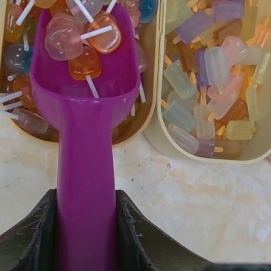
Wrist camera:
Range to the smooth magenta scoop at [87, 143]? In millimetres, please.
135 mm
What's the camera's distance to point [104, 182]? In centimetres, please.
12.5 cm
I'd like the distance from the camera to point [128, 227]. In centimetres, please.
9.8 cm
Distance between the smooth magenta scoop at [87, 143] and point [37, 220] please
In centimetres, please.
4.4 cm
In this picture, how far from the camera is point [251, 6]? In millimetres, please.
264 mm
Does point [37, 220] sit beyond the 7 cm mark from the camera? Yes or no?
Yes
